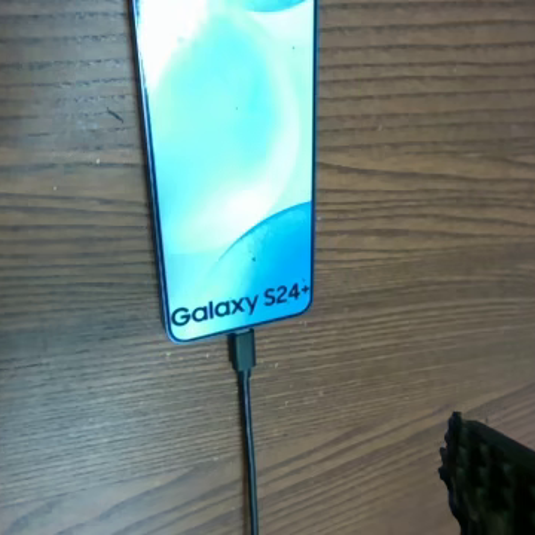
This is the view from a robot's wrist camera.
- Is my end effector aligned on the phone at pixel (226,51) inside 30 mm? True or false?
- False.
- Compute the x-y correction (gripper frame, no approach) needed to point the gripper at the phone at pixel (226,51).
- Right 0.003 m / up 0.066 m.
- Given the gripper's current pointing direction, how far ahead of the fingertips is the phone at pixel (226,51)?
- Approximately 0.133 m.
